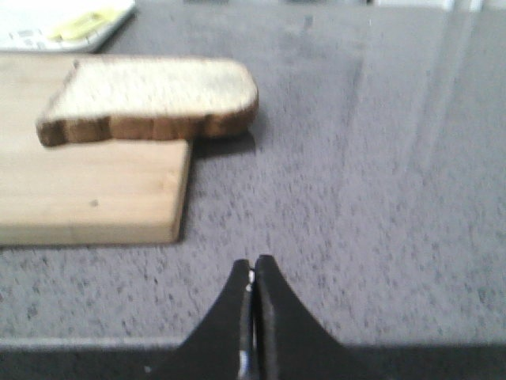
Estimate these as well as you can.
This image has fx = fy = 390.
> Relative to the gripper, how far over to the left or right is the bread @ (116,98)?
9.4 cm left
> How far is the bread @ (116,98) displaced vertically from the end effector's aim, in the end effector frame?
3.1 cm up
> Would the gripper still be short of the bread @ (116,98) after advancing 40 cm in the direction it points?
no
